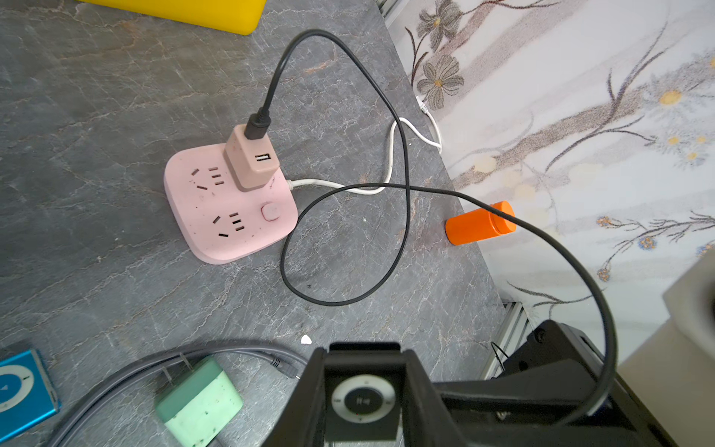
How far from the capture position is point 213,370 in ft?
0.625

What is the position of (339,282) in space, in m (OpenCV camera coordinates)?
(-0.029, 0.072, 0.311)

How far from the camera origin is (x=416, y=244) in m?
0.428

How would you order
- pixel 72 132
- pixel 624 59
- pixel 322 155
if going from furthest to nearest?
pixel 624 59, pixel 322 155, pixel 72 132

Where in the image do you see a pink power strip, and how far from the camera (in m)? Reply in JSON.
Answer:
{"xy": [190, 217], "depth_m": 0.202}

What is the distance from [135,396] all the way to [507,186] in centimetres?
65.6

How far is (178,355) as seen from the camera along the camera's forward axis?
0.196 m

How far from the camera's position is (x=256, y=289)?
0.248m

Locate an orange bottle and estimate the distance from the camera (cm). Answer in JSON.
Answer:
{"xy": [477, 228], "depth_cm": 45.2}

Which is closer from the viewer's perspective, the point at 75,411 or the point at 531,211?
the point at 75,411

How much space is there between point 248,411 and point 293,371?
45mm

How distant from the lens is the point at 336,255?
1.044 ft

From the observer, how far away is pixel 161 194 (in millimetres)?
218

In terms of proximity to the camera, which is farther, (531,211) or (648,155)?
(531,211)

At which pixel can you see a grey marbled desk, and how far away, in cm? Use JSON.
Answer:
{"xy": [97, 116], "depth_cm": 20.4}

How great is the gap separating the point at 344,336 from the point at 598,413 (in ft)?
0.770

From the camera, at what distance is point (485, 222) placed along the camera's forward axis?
17.30 inches

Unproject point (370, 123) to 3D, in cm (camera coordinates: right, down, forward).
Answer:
(1.2, -15.6, 43.0)

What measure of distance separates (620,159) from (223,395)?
0.652 metres

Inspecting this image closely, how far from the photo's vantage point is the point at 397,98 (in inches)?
19.94

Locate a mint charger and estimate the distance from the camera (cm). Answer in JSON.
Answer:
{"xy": [199, 406], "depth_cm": 17.9}
